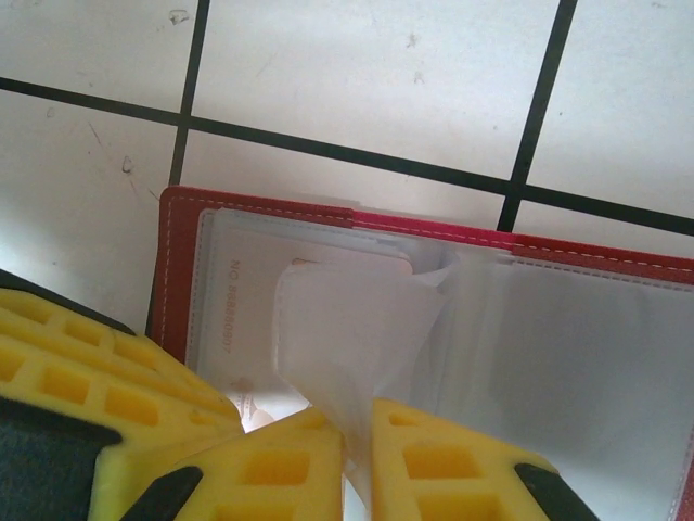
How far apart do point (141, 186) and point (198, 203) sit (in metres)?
0.028

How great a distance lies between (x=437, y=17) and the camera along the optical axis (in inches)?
4.37

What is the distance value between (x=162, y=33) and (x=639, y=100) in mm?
134

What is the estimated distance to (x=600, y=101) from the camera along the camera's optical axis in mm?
104

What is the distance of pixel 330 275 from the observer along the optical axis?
11.5 cm

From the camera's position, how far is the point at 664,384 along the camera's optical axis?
3.93 inches

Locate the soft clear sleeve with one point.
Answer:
(358, 337)

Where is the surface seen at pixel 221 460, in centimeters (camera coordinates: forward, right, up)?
(6.6, -1.9, -3.0)

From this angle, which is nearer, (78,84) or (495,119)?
(495,119)

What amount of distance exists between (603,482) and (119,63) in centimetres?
18.2

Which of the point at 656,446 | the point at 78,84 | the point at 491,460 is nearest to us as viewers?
the point at 491,460

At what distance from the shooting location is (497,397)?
0.107 meters

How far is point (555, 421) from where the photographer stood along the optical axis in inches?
4.10

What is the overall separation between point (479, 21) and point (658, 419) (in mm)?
107

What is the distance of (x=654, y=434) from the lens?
0.330ft

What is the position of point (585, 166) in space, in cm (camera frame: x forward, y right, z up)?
(10.6, 5.9, 2.5)

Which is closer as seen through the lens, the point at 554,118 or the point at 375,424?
the point at 375,424

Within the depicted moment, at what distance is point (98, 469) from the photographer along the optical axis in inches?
2.37
